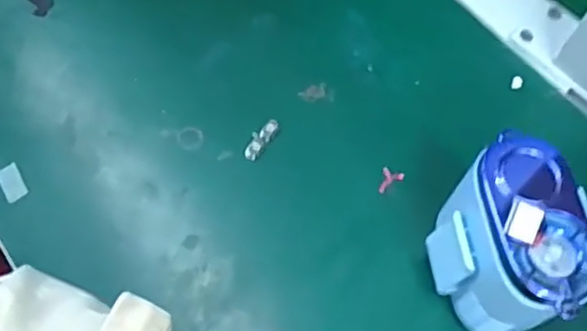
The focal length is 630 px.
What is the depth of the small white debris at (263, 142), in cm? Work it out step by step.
Opposite edges: (275, 120), (245, 159)
Actual size ≈ 2.7 cm
Size in the image = √((275 − 245)² + (159 − 120)²) = 49 px
Depth = focal length × actual size ÷ size in the image = 630 × 2.7 ÷ 49 = 34.7 cm
